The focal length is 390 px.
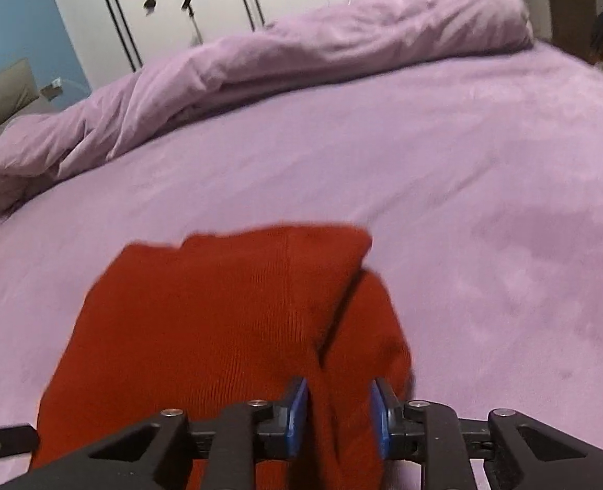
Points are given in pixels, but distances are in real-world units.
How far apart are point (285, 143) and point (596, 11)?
300.8cm

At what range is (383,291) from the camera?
0.769ft

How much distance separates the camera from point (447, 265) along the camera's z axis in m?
0.261

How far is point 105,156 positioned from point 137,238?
0.589m

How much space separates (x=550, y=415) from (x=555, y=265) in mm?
116

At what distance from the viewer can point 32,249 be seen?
2.043 ft

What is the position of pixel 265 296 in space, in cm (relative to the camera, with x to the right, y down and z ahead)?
(-2.0, 2.8, 21.1)

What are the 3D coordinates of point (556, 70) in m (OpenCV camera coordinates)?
(0.426, -0.323, 0.523)

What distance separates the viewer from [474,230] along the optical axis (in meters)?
0.281

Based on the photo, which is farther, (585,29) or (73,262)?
(585,29)

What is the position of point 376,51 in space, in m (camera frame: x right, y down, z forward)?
(0.141, -0.396, 0.711)

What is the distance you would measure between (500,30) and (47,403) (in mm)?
911

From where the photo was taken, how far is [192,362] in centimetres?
18.8

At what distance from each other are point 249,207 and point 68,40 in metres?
2.495

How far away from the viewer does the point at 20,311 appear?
444mm

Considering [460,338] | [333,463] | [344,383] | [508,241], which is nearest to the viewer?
[333,463]

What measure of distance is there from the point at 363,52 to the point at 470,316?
66.0 centimetres

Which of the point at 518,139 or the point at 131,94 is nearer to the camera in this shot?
the point at 518,139

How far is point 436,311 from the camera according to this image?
0.232 meters

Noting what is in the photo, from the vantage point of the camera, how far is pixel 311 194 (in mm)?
399

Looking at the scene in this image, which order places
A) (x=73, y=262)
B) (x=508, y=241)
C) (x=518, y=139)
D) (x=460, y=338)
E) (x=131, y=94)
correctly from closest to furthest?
(x=460, y=338)
(x=508, y=241)
(x=518, y=139)
(x=73, y=262)
(x=131, y=94)

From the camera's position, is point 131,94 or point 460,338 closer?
point 460,338

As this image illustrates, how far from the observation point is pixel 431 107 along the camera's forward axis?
0.498 meters
